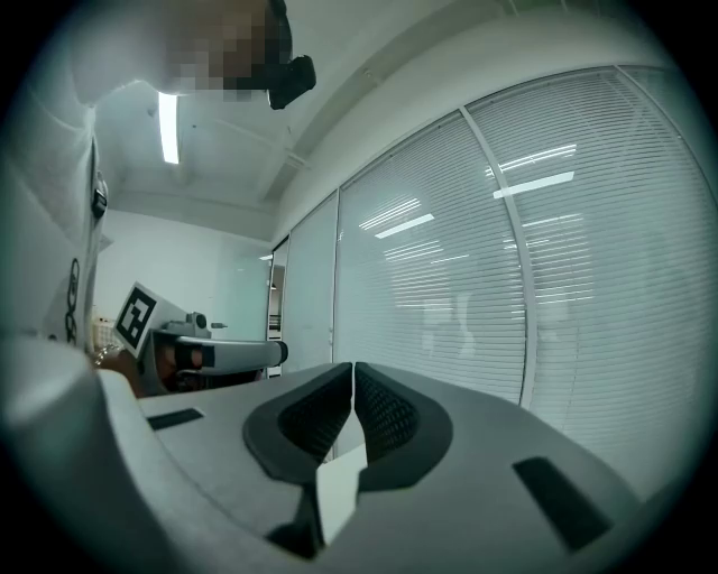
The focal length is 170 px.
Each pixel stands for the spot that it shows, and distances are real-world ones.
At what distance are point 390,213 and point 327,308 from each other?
29.17 inches

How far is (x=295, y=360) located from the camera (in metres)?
1.470

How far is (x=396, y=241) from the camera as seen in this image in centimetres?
82.9

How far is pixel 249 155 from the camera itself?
1797 millimetres

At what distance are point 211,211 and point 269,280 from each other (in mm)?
1490

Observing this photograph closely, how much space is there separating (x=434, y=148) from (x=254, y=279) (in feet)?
8.907

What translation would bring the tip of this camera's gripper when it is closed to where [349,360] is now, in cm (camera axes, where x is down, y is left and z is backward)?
(40.1, 5.7, -85.8)

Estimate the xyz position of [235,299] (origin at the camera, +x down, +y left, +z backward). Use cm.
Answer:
(22.4, 184.5, -216.8)

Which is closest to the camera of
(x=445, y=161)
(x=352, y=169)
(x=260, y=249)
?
(x=445, y=161)

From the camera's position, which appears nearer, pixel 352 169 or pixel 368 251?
pixel 368 251

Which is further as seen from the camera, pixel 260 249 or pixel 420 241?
pixel 260 249

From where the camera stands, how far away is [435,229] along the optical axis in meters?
0.687

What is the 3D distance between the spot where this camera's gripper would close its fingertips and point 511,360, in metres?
0.634

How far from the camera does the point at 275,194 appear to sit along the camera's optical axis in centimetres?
261.2

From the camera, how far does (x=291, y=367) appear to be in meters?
1.537

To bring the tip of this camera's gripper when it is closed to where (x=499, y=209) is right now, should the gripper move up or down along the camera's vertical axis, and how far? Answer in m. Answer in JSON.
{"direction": "up", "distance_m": 0.334}

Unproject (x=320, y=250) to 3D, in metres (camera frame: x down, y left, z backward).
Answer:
(-0.276, 0.321, -1.331)

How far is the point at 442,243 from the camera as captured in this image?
660 mm

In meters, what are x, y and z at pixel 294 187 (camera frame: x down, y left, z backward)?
(-1.381, 0.932, -2.130)

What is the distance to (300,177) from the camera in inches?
80.39

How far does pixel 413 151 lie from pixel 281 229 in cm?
206.0

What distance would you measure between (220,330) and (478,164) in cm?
309.5

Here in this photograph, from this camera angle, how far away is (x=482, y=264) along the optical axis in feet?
1.767

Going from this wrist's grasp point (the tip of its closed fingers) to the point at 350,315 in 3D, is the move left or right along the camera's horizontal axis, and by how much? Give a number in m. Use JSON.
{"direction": "left", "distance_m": 0.050}

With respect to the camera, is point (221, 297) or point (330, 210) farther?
point (221, 297)

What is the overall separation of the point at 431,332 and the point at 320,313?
815 mm

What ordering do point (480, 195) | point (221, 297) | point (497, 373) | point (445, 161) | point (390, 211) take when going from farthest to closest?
point (221, 297) → point (390, 211) → point (445, 161) → point (480, 195) → point (497, 373)
